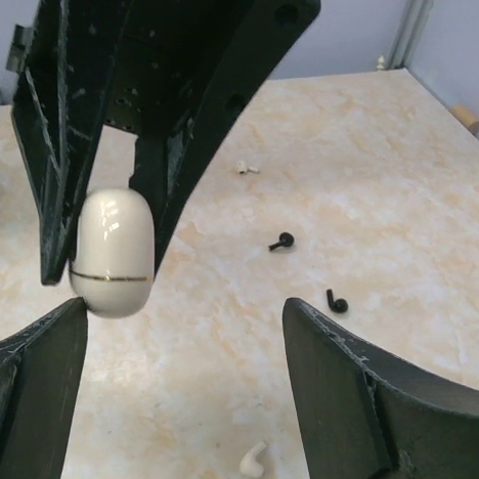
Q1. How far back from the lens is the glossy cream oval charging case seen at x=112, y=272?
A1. It's about 135 millimeters away.

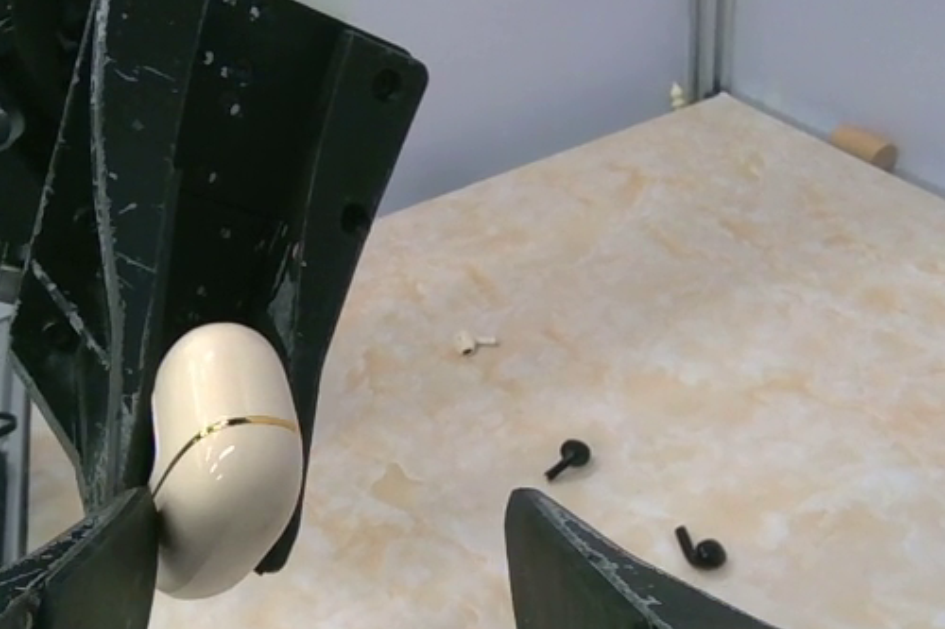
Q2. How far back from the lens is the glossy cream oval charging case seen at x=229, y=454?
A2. It's about 137 millimeters away.

